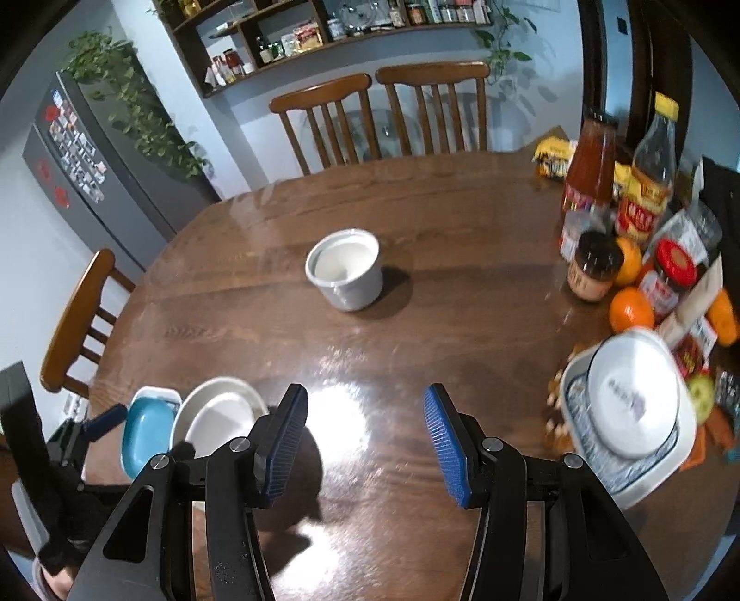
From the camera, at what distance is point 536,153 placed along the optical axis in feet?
1.335

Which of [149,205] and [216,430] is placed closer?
[216,430]

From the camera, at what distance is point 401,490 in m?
0.223

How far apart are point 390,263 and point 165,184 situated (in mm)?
1363

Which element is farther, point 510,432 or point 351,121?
point 351,121

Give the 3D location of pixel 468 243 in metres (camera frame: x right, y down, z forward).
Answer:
(0.137, -0.098, 0.361)

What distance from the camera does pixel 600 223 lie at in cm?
26.2

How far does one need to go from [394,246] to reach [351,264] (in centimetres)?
8.0

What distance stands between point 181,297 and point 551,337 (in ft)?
1.978

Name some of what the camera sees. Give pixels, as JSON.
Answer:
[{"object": "dark wooden wall shelf", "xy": [287, 42]}, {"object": "pot", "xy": [345, 269]}, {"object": "grey refrigerator", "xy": [92, 170]}]

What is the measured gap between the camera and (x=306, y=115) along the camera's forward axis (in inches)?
42.43

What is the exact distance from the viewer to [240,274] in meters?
0.449

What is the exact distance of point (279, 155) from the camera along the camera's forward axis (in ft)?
4.376

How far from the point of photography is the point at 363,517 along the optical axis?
0.706 feet

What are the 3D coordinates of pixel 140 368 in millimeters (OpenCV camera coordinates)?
(-419, 95, 399)

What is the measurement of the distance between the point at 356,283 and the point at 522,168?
41.7 cm

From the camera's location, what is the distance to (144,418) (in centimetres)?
31.5

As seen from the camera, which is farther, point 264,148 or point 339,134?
point 264,148
